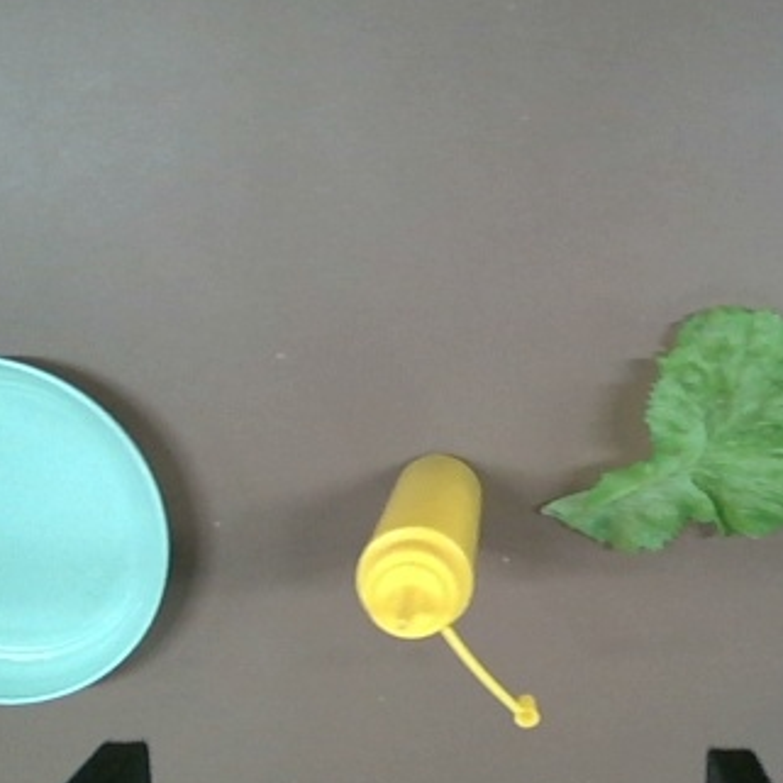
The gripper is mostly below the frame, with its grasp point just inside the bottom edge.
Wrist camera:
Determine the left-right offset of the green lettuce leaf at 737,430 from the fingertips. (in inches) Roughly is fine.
right 6 inches
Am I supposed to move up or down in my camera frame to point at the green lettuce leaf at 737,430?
up
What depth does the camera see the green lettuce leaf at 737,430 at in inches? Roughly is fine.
20 inches
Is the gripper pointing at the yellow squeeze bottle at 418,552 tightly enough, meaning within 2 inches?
yes
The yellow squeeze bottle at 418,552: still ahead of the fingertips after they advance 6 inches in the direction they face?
yes
